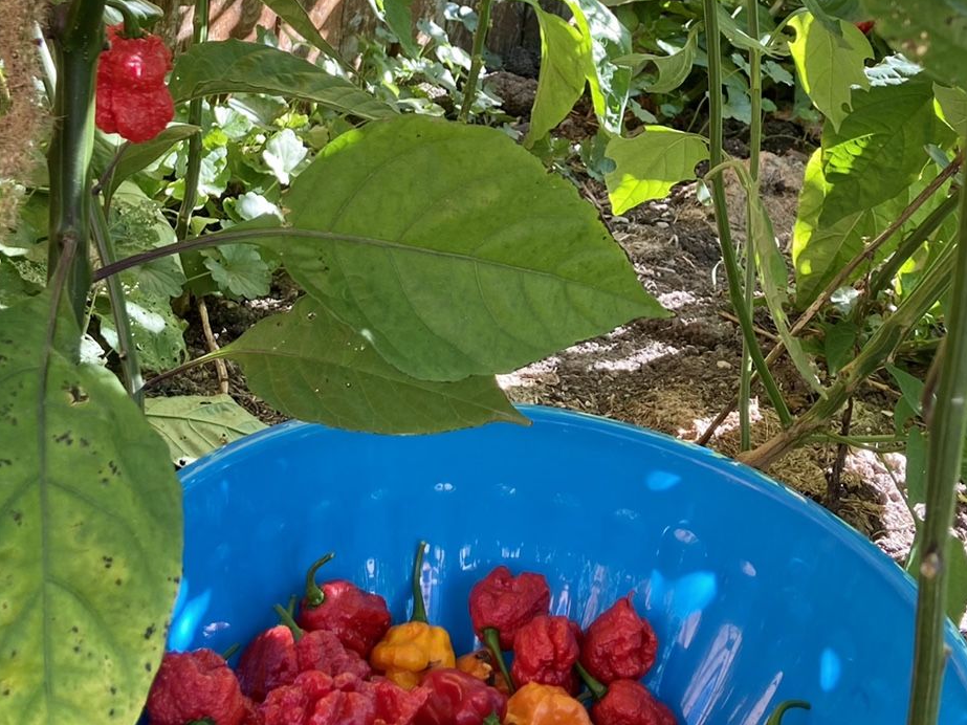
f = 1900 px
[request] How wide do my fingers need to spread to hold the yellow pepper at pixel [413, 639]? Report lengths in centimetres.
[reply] About 2.7 cm
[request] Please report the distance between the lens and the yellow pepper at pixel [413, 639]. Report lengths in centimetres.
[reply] About 75.8 cm
